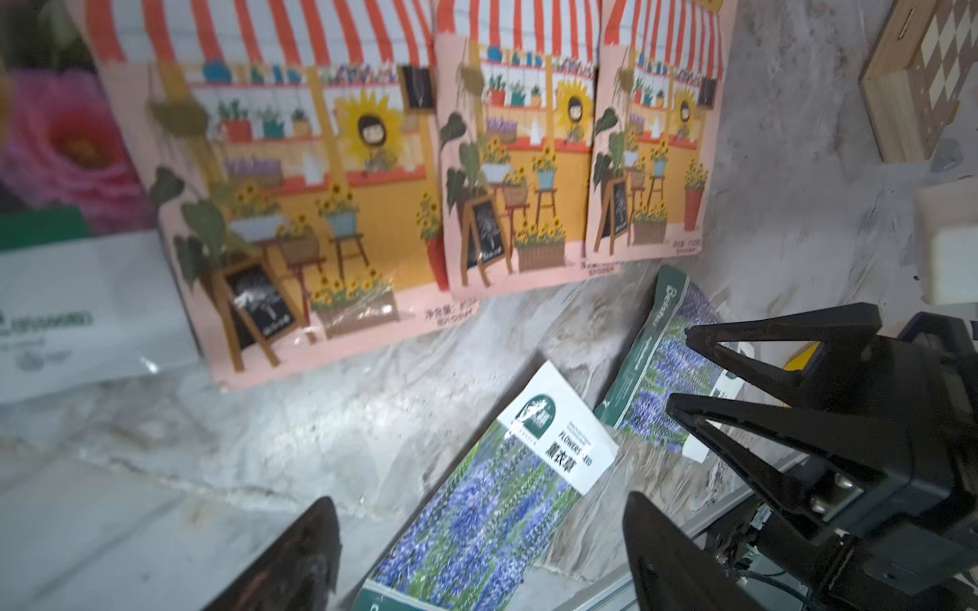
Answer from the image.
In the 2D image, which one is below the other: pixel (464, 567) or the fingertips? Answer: pixel (464, 567)
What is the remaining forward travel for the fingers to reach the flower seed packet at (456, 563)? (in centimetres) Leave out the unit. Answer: 6.0
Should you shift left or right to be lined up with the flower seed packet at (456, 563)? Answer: left
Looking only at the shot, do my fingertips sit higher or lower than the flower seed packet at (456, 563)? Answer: higher
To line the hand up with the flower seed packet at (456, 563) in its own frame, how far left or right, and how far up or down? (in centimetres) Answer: left: 1.6, then down: 12.9
